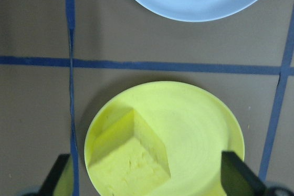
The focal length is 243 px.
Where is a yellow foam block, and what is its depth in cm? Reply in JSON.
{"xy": [129, 159], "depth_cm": 25.5}
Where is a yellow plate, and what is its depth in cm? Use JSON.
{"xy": [195, 138], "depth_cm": 31.8}
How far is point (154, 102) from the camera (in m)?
0.304
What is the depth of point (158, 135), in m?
0.317
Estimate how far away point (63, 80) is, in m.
0.303
